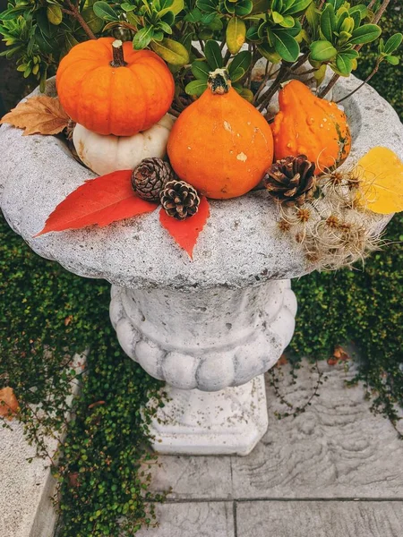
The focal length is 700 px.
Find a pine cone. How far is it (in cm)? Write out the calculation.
Position in the image: (291, 180)
Endpoints: (270, 192), (314, 166)
Span in pixels = √((314 − 270)² + (192 − 166)²) = 51 px
Real span ≈ 4.8 cm
Depth = focal length × real span ÷ span in pixels = 700 × 4.8 ÷ 51 = 65.9 cm
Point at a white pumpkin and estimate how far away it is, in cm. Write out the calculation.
Position in the image: (121, 147)
Endpoints: (77, 154), (167, 140)
Span in pixels = √((167 − 77)² + (154 − 140)²) = 91 px
Real span ≈ 9.2 cm
Depth = focal length × real span ÷ span in pixels = 700 × 9.2 ÷ 91 = 70.8 cm
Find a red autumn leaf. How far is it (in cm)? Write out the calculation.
Position in the image: (98, 204)
Endpoints: (35, 235), (155, 203)
Span in pixels = √((155 − 35)² + (235 − 203)²) = 124 px
Real span ≈ 11.8 cm
Depth = focal length × real span ÷ span in pixels = 700 × 11.8 ÷ 124 = 66.6 cm
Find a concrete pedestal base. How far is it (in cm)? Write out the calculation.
Position in the image: (207, 359)
Endpoints: (192, 291), (225, 452)
Span in pixels = √((225 − 192)² + (452 − 291)²) = 164 px
Real span ≈ 21.7 cm
Depth = focal length × real span ÷ span in pixels = 700 × 21.7 ÷ 164 = 92.6 cm
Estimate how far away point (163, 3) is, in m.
0.671
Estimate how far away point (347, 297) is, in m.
1.198
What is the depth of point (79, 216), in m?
0.657
